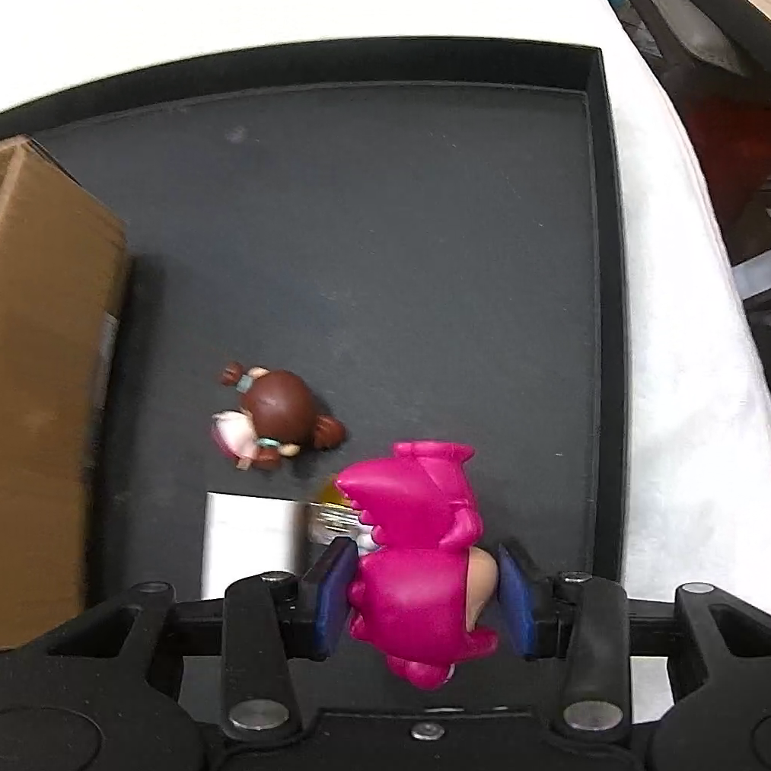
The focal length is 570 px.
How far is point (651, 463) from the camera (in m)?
0.218
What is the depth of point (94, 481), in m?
0.236
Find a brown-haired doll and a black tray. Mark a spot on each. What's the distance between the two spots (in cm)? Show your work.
Brown-haired doll: at (278, 419), depth ≈ 21.0 cm
Black tray: at (392, 220), depth ≈ 25.2 cm
Difference across the image ≈ 10.1 cm
Depth difference = 25.2 - 21.0 = 4.2 cm
Total distance = √(difference across the image² + depth difference²) = √(10.1² + 4.2²) = 10.9 cm
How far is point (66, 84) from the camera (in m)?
0.308
